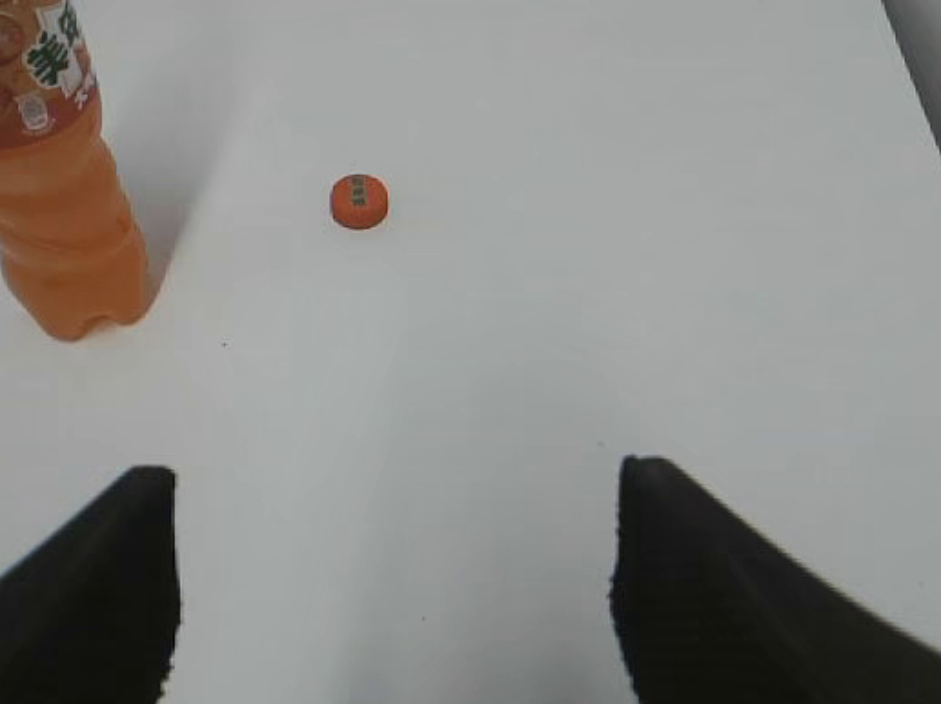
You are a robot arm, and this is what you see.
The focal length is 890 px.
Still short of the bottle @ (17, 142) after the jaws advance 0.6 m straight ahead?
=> No
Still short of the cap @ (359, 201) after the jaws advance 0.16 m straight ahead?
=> Yes
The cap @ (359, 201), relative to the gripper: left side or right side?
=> Left
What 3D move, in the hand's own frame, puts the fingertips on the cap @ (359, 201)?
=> 0.016 m to the left, 0.047 m down and 0.342 m forward
